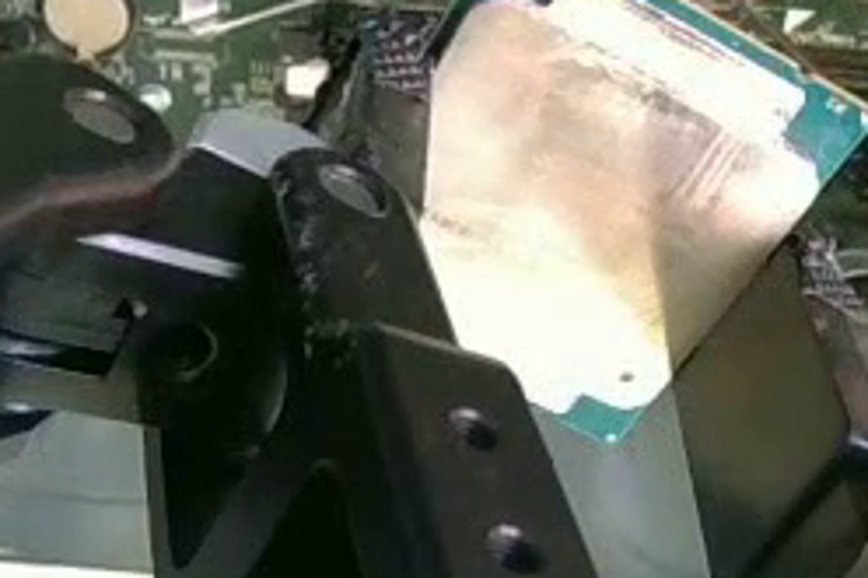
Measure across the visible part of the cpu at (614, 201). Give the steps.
Physical size: about 4.0 cm
Endpoints: (428, 87), (742, 279)
Apparent size = sqrt((742 - 428)^2 + (279 - 87)^2) = 368 px
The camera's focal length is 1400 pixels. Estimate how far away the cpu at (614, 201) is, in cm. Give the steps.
Depth = focal length * physical size / apparent size = 1400 * 4.0 / 368 = 15.2 cm
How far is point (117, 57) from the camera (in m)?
0.343
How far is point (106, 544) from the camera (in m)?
0.240
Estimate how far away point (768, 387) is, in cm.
14.0
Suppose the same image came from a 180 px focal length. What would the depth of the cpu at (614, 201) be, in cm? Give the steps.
Depth = focal length * physical size / apparent size = 180 * 4.0 / 368 = 2.0 cm
